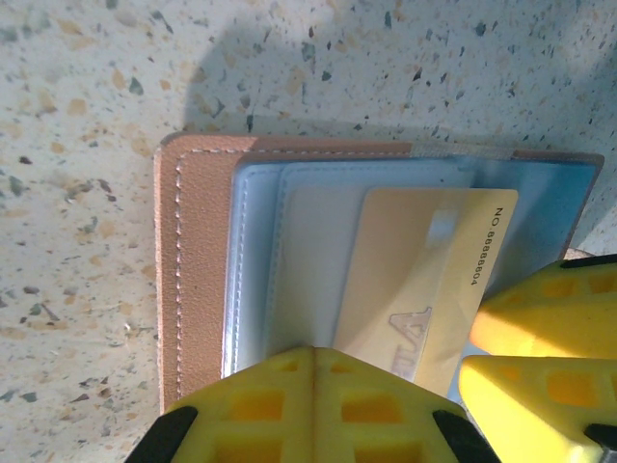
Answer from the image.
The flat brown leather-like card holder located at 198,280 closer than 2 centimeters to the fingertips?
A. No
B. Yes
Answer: A. No
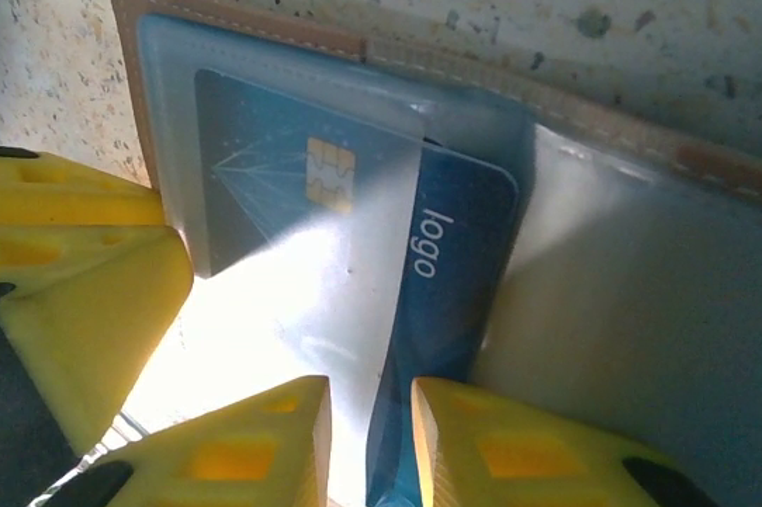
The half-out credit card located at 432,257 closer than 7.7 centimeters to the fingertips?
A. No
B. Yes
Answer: B. Yes
